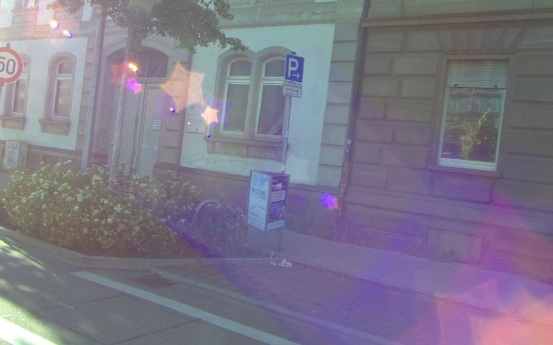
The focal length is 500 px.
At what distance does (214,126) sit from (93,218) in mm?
5758

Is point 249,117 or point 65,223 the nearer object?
point 65,223

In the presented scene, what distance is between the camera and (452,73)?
966cm

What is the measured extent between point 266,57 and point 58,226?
643cm

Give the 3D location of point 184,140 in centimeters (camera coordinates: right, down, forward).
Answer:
(-239, -80, 1282)

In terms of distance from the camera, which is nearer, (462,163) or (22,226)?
(22,226)

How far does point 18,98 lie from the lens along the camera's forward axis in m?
17.3

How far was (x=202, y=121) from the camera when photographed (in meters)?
12.6

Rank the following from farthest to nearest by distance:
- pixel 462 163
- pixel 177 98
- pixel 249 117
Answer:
pixel 177 98, pixel 249 117, pixel 462 163

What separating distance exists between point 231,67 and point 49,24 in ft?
24.9

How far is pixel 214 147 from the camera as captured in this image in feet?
40.4

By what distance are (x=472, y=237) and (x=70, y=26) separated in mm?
12965

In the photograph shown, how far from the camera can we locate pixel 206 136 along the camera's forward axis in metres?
12.5

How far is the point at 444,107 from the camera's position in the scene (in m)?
9.66

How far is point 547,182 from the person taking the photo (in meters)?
8.62

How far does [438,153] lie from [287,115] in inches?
133

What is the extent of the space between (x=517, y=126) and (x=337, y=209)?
3.57 meters

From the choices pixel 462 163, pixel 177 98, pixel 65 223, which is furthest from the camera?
pixel 177 98

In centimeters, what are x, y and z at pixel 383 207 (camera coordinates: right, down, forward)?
(207, 66, 991)

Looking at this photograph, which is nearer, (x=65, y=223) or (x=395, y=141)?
(x=65, y=223)

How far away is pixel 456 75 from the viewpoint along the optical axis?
960cm

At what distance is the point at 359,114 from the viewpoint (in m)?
10.3

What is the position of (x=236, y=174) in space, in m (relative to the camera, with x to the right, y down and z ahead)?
(-0.97, 0.04, 11.94)
